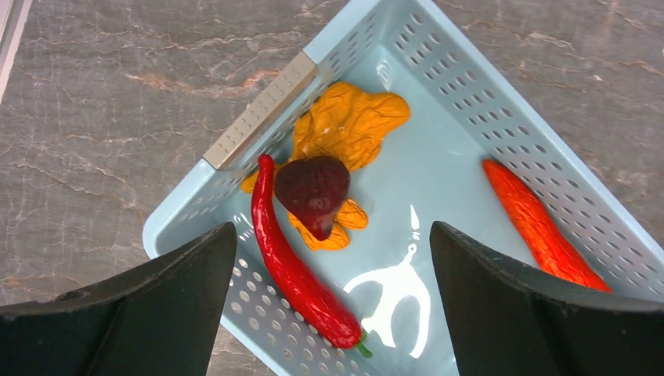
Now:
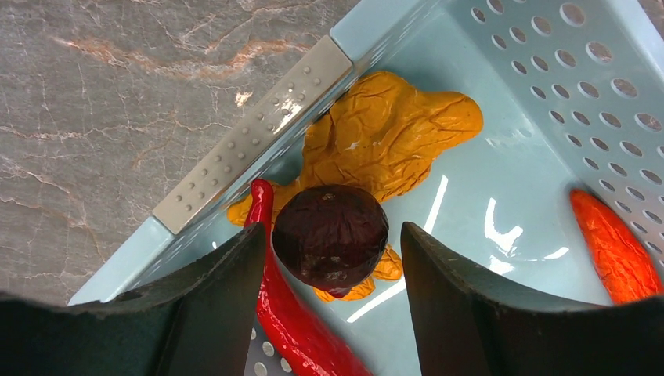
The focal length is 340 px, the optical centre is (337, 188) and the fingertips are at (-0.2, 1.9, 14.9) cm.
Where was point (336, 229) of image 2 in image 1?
[314, 172]
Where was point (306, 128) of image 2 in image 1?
[295, 121]
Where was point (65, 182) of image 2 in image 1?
[122, 174]
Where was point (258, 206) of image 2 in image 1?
[263, 172]
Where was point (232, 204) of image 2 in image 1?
[245, 177]
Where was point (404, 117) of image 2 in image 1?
[357, 109]
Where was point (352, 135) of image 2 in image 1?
[325, 123]
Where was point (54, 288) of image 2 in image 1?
[106, 259]
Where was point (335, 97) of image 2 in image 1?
[312, 99]
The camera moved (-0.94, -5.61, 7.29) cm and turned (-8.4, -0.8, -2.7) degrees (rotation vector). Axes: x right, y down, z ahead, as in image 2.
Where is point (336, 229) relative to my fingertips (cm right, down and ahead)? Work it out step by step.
Match in image 1: (314, 172)
Lens distortion: small
Corrected for the turn = (314, 172) rotated by (8.4, 0.8, 2.7) degrees = (320, 120)
Parallax in y = 120 - 229 = -109 px
Pixels from centre = 120 - 188 = -68 px
Depth = (focal length * move down - pixels from centre * move ahead) / parallax = (340 * (-5.61) - (-68) * 7.29) / (-109) = (-1907.4 - (-495.72)) / (-109) = -1411.68 / (-109) = 13.0 cm
Right of the camera = (x - centre x) * depth / focal length = (336 - 337) * 13.0 / 340 = 0.0 cm
Down from the camera = (y - centre y) * depth / focal length = (229 - 188) * 13.0 / 340 = 1.6 cm
Offset = (right, down, depth) - fingertips = (0.0, 1.6, 13.0) - (-0.2, 1.9, 14.9) = (0.2, -0.3, -1.9) cm
If I closed now, would that point be between the fingertips? maybe
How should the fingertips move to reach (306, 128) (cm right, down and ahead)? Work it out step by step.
Match in image 1: (295, 121)
Lens distortion: small
Corrected for the turn = (295, 121) rotated by (8.4, 0.8, 2.7) degrees = (303, 66)
Parallax in y = 66 - 128 = -62 px
Pixels from centre = 66 - 188 = -122 px
Depth = (focal length * move down - pixels from centre * move ahead) / parallax = (340 * (-5.61) - (-122) * 7.29) / (-62) = (-1907.4 - (-889.38)) / (-62) = -1018.02 / (-62) = 16.4 cm
Right of the camera = (x - centre x) * depth / focal length = (306 - 337) * 16.4 / 340 = -1.5 cm
Down from the camera = (y - centre y) * depth / focal length = (128 - 188) * 16.4 / 340 = -2.9 cm
Offset = (right, down, depth) - fingertips = (-1.5, -2.9, 16.4) - (-0.2, 1.9, 14.9) = (-1.3, -4.8, 1.5) cm
If I closed now, would that point be between the fingertips? no
